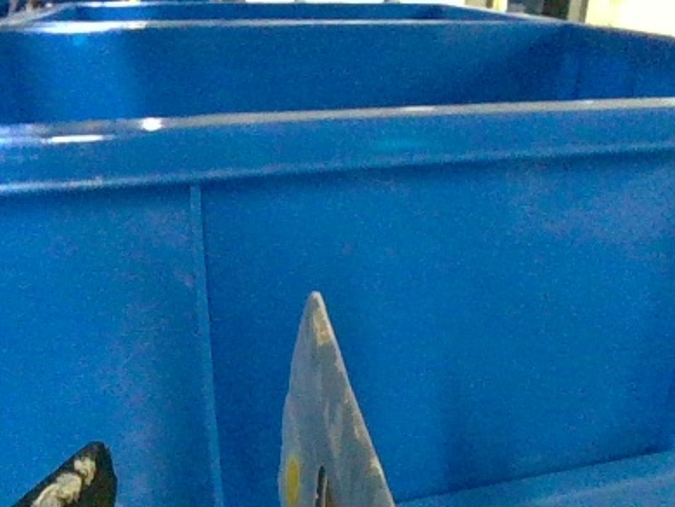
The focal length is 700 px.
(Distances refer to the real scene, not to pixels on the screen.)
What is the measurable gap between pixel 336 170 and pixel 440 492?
0.145m

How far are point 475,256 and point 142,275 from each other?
0.106 meters

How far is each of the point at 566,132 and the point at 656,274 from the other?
0.248 feet

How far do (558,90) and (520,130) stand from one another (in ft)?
1.433

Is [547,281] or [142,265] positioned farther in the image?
[547,281]

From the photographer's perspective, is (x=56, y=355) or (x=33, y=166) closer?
(x=33, y=166)

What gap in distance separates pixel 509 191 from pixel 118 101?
38.5 centimetres

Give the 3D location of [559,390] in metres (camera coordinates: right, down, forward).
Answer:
(0.086, 0.053, 0.267)

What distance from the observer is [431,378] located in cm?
24.8

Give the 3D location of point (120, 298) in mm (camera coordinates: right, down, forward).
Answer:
(-64, 13, 204)

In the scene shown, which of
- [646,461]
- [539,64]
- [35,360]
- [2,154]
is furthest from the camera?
[539,64]

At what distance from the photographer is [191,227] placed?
19.9 cm

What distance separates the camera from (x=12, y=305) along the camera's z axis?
198 mm

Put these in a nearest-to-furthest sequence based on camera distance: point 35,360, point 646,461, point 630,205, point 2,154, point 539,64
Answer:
point 2,154 < point 35,360 < point 630,205 < point 646,461 < point 539,64

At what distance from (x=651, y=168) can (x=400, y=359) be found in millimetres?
106

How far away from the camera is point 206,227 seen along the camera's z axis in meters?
0.201

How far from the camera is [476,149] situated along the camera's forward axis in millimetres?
208

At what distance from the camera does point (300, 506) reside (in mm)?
149

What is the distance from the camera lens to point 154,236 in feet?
0.652

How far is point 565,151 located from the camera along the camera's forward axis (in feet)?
0.711

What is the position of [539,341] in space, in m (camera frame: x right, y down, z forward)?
(0.074, 0.033, 0.254)

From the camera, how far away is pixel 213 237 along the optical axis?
203 millimetres

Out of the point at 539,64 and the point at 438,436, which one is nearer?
the point at 438,436
